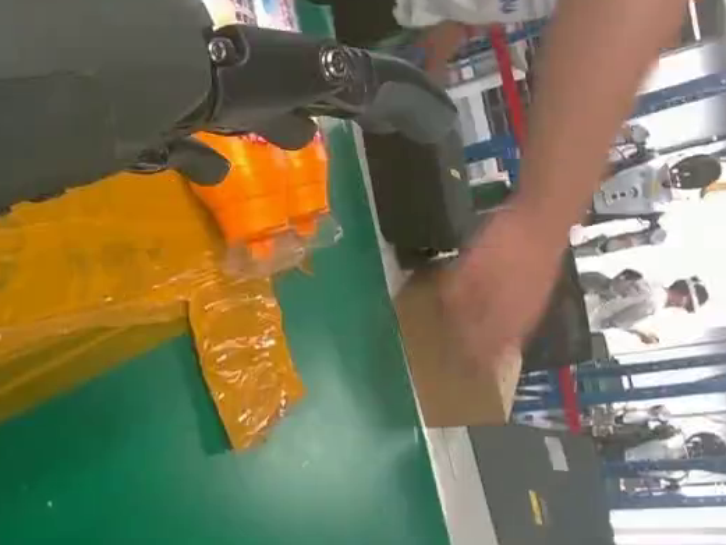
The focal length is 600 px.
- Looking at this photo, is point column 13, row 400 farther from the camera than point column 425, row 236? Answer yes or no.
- No.
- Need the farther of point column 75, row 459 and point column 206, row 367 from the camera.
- Point column 206, row 367.
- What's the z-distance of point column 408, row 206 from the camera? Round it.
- 86 cm.
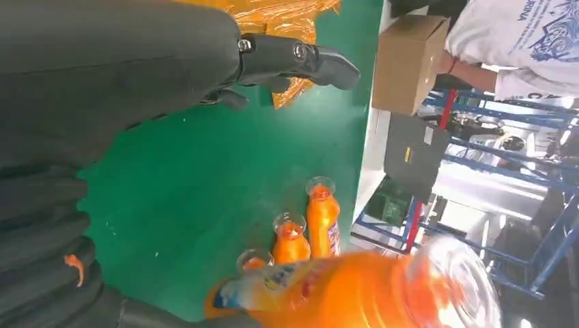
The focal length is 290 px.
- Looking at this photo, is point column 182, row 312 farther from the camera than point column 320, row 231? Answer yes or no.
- No.
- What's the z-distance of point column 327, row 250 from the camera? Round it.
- 64 cm.
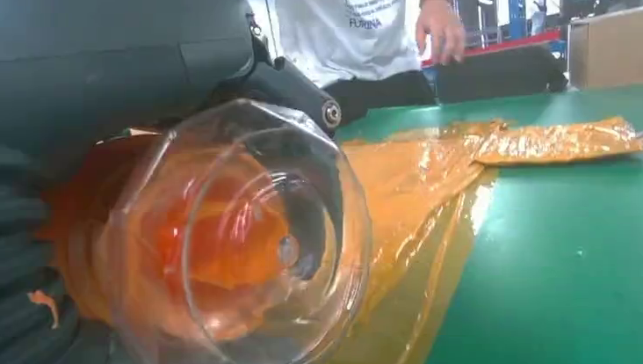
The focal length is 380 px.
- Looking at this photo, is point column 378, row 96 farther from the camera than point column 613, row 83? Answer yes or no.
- Yes.
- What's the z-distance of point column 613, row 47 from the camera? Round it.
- 61 cm.
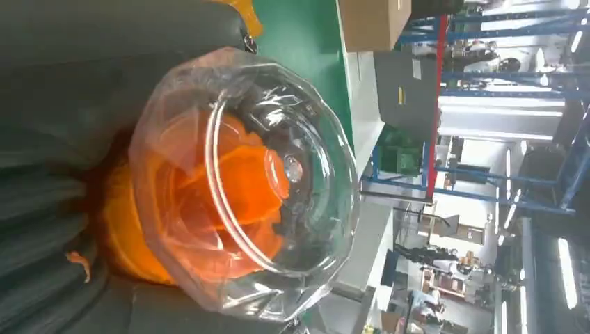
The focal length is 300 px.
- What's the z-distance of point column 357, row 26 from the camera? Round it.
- 72 cm.
